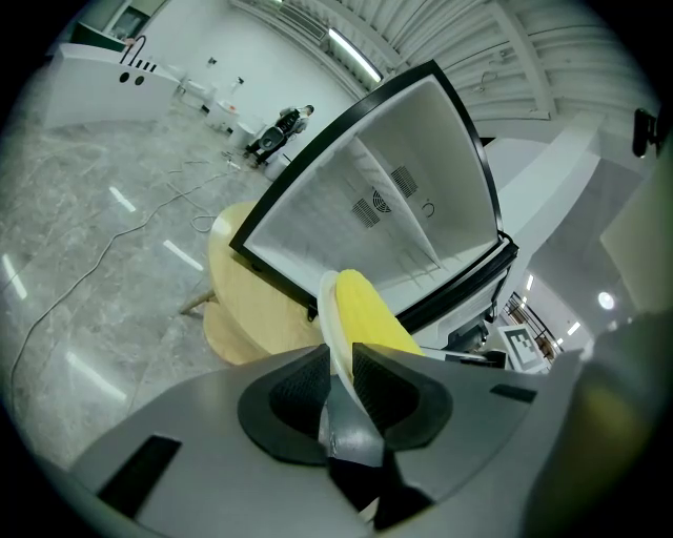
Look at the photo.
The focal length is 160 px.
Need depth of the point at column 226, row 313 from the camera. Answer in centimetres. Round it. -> It's 21 centimetres away.
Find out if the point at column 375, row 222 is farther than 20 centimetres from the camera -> Yes.
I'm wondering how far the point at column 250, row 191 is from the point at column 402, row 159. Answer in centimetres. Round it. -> That's roughly 208 centimetres.
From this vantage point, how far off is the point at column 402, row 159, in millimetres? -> The depth is 365 millimetres.
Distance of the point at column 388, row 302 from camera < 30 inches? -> Yes.
